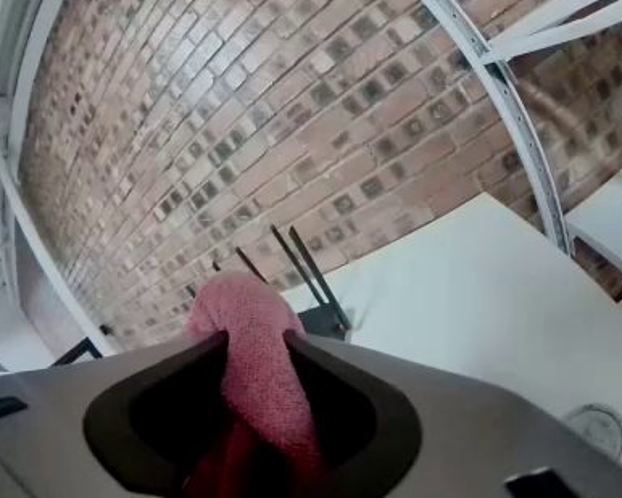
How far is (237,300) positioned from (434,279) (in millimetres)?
410

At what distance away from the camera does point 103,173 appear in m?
0.755

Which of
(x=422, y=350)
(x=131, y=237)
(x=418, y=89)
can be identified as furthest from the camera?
(x=131, y=237)

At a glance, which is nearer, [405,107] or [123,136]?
[405,107]

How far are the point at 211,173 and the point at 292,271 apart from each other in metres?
0.384

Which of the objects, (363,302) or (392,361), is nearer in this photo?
(392,361)

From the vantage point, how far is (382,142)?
20.60 inches

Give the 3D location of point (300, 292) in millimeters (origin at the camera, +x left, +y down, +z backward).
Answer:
(29, 126, -713)

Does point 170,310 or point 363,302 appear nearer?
point 363,302

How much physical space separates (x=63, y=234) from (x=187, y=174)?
127.3 centimetres

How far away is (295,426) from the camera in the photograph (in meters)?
0.078

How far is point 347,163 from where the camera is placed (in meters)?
0.562

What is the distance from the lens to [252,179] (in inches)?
24.90

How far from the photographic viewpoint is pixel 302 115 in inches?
20.69

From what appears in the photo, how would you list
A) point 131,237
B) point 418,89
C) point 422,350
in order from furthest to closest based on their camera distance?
1. point 131,237
2. point 418,89
3. point 422,350

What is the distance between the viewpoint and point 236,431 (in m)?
0.080

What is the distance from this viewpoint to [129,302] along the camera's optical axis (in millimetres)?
1120

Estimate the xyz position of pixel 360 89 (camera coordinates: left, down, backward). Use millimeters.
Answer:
(-123, -347, -475)

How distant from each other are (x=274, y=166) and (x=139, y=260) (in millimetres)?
797

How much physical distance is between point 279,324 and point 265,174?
0.571 meters

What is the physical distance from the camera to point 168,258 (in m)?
0.865

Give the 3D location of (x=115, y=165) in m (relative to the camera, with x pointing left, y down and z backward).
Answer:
(0.765, -0.313, -0.721)

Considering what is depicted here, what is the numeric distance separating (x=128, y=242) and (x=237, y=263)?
1.918ft
